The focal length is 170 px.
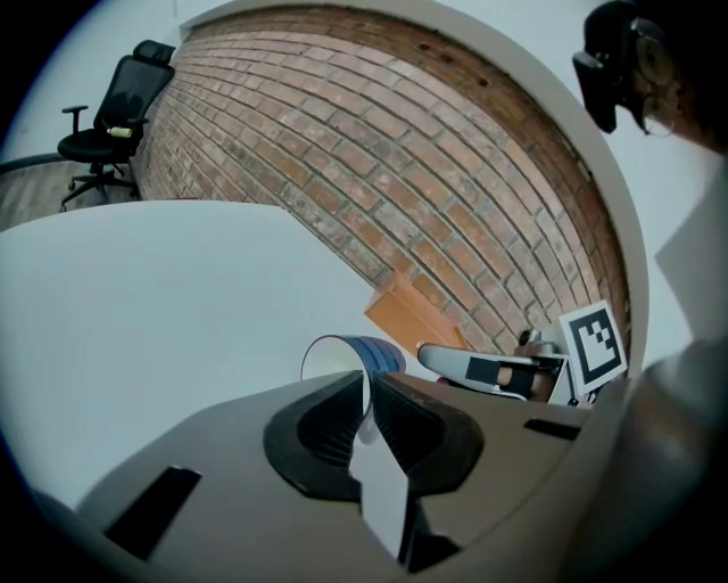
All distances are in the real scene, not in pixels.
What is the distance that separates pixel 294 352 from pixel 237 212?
0.284 meters

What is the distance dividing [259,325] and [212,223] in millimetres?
185

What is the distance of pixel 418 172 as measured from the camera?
1.101 ft

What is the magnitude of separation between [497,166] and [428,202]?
197 mm

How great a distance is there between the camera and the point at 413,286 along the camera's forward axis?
41.9 centimetres

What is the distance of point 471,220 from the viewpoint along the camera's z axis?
1.129 feet

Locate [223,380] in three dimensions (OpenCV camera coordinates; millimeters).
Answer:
(-110, 71, 101)

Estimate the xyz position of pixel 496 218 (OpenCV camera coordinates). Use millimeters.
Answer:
(305, -168, 329)

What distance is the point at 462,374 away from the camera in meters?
0.131

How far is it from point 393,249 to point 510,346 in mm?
455

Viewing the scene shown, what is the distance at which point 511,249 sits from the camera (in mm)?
342

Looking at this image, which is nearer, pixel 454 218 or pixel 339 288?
pixel 339 288

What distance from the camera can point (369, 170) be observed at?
0.354 meters

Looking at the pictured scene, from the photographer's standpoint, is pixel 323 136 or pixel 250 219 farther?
pixel 323 136

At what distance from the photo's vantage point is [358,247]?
1.370 feet

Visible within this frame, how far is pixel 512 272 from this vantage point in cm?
35.6

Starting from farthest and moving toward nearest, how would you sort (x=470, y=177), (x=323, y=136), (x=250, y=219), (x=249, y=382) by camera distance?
(x=323, y=136), (x=470, y=177), (x=250, y=219), (x=249, y=382)

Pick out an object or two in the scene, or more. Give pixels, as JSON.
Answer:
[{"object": "office chair", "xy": [114, 115]}]
